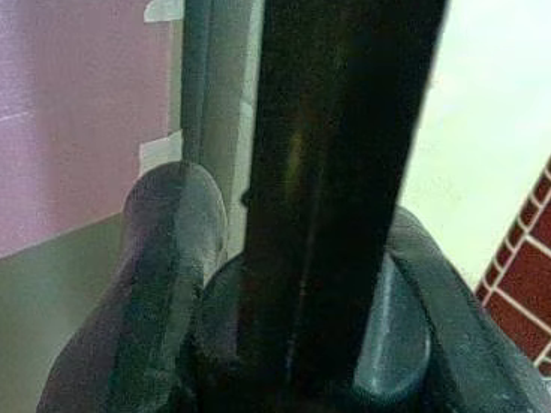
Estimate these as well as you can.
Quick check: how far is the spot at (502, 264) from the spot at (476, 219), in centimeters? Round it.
It comes to 3 cm.
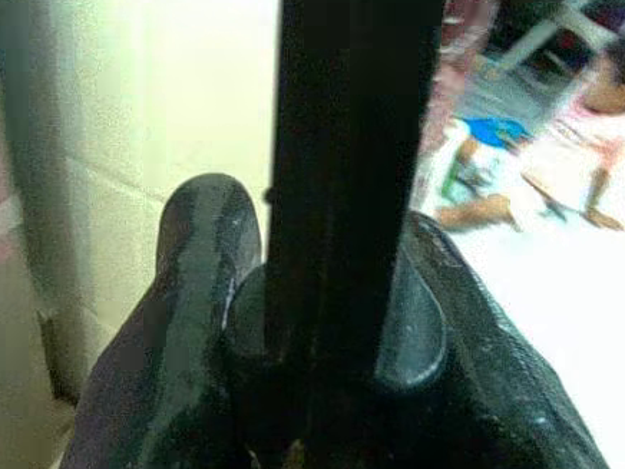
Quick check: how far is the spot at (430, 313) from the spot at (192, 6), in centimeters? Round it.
It comes to 45 cm.
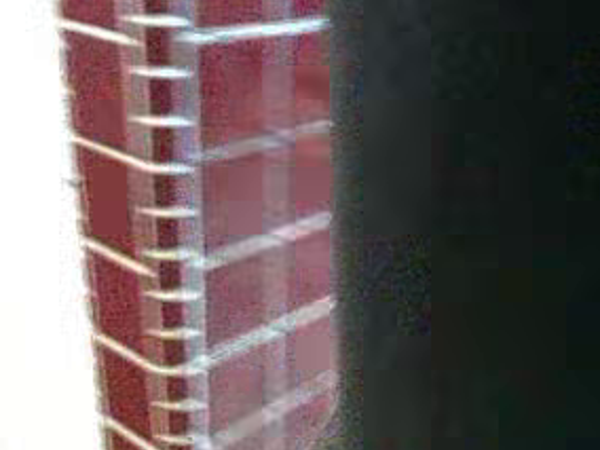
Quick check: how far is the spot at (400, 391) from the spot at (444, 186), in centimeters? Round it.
It comes to 2 cm.
